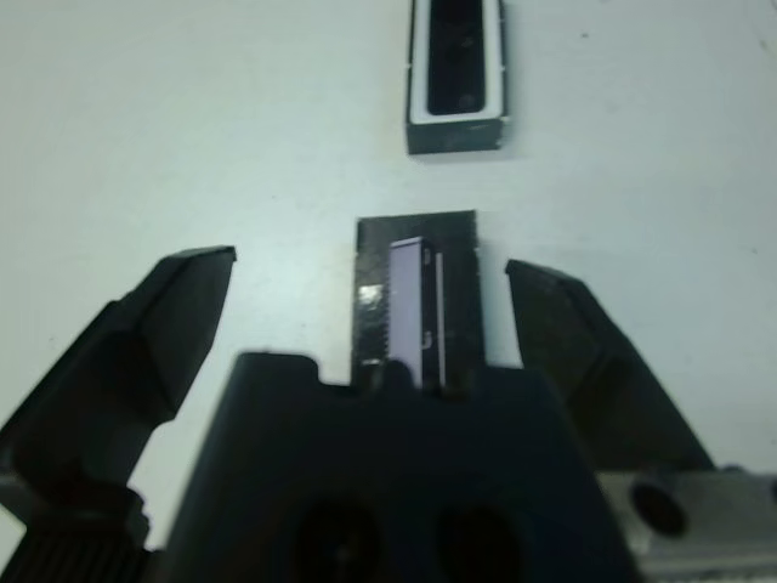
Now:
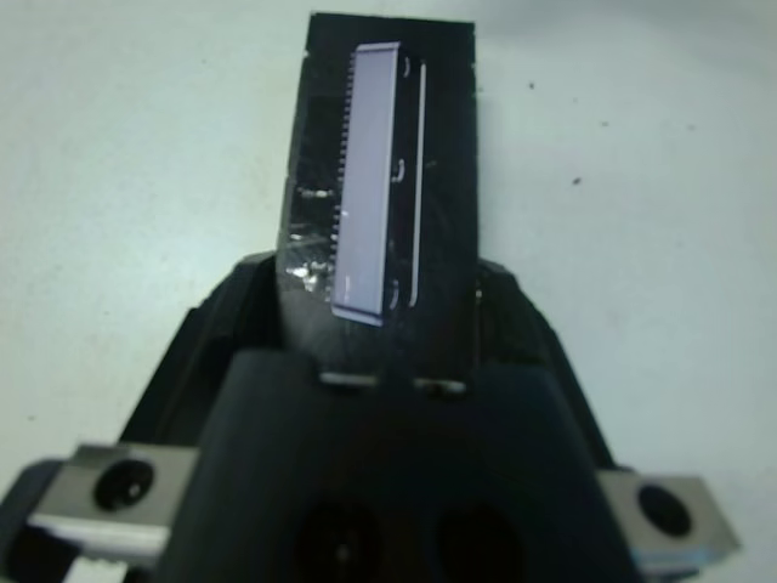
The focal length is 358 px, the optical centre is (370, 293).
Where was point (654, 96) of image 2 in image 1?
out of view
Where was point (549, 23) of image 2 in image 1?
out of view
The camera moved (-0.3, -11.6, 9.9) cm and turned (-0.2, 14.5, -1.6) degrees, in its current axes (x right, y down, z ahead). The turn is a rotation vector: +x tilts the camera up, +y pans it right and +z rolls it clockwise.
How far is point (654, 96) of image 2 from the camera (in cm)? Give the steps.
In image 1: out of view, so can't triangulate
Depth by eye: about 16.0 cm
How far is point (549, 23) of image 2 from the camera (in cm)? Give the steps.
In image 1: out of view, so can't triangulate
Depth by eye: about 16.8 cm
